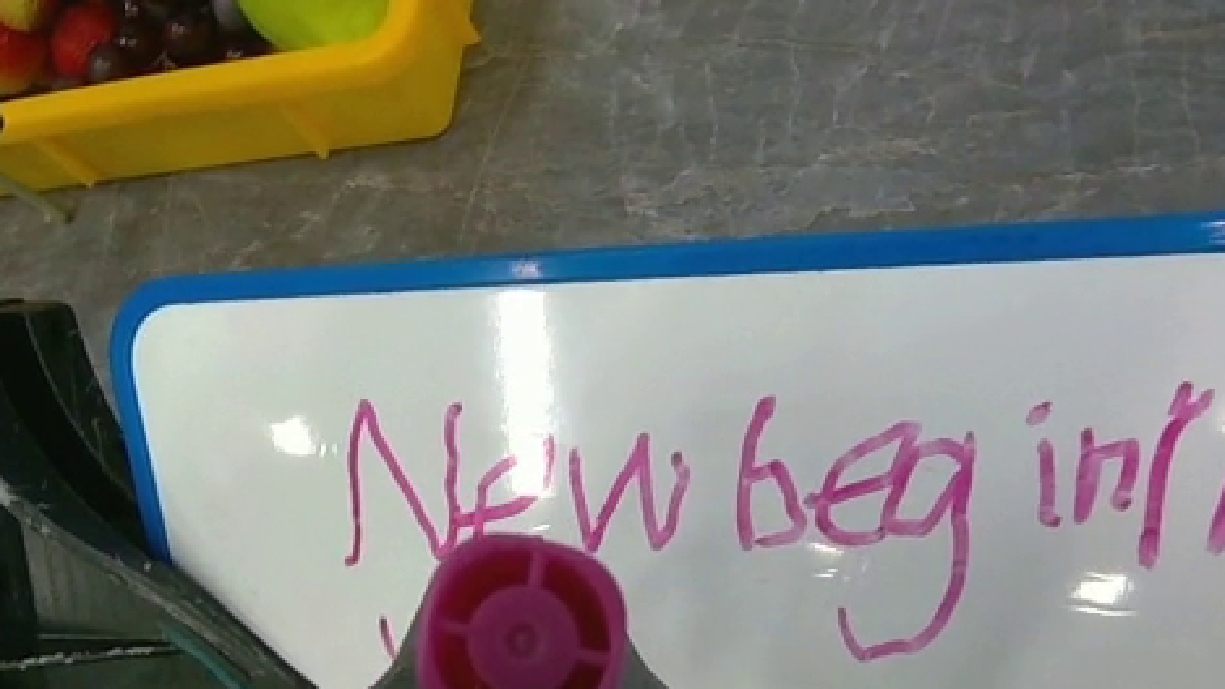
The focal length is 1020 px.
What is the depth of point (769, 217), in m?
0.34
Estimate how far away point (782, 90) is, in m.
0.35
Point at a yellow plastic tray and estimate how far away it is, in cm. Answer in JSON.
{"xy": [382, 90], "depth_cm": 36.8}
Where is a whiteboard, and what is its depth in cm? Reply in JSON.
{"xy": [1004, 507], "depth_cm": 17.0}
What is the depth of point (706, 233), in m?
0.35
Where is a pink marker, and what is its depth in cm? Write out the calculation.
Pixel: (523, 645)
Endpoints: (416, 660), (622, 660)
Apparent size = 622 - 416 = 206 px
True size ≈ 1.6 cm
Depth = focal length · true size / apparent size = 1020 · 1.6 / 206 = 7.9 cm
